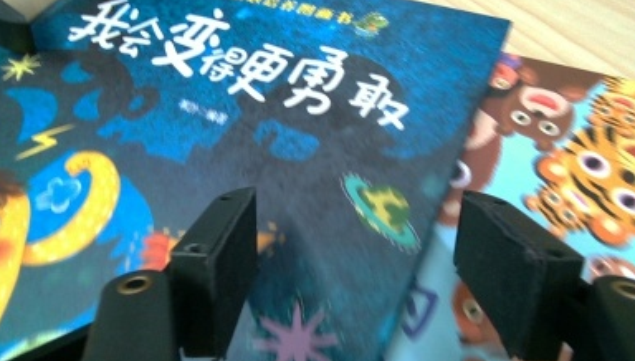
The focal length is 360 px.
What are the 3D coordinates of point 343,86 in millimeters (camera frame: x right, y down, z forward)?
(9, -33, 128)

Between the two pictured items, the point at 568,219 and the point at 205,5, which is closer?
the point at 568,219

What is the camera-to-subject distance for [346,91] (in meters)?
0.126

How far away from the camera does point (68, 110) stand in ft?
0.451

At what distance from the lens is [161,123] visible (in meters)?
0.125

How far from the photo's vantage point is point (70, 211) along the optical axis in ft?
0.342

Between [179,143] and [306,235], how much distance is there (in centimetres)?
5.5

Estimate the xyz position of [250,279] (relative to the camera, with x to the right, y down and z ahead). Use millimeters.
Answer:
(-16, 23, 83)

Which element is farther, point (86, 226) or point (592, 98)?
point (592, 98)

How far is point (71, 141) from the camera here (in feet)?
0.411

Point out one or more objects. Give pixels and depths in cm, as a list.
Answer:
- tiger-patterned book [599, 154]: 12.0 cm

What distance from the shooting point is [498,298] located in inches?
2.84

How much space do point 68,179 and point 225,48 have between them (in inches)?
3.08

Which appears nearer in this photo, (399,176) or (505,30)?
(399,176)

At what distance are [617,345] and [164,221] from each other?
3.88 inches

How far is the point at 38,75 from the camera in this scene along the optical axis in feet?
0.511

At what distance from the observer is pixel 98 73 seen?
0.152 metres

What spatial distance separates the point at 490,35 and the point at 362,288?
0.398 ft
